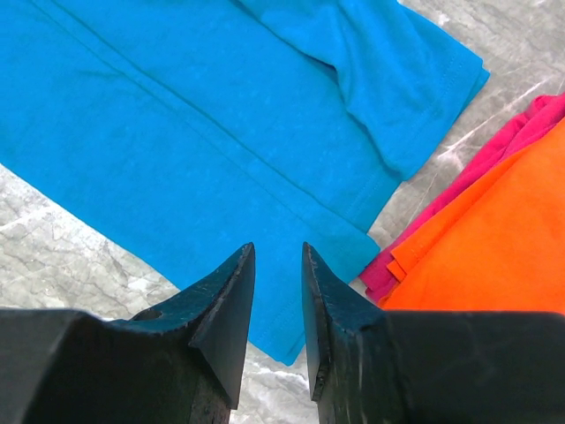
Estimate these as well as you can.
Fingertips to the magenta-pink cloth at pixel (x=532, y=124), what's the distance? approx 7.7 inches
